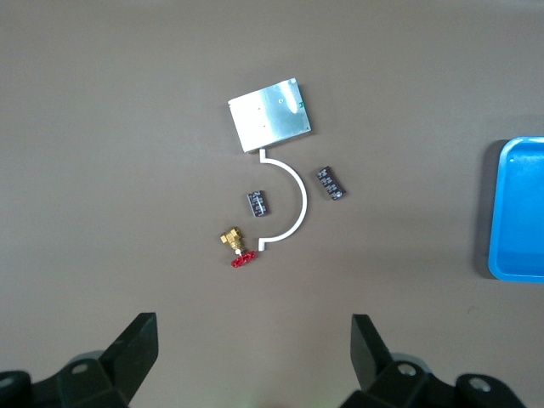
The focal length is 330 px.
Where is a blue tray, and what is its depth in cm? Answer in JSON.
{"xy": [516, 248], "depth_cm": 62.3}
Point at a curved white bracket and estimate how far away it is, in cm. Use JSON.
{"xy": [265, 161], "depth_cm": 62.5}
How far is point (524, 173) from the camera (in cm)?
60.6
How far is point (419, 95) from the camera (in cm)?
60.9
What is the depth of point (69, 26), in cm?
65.1
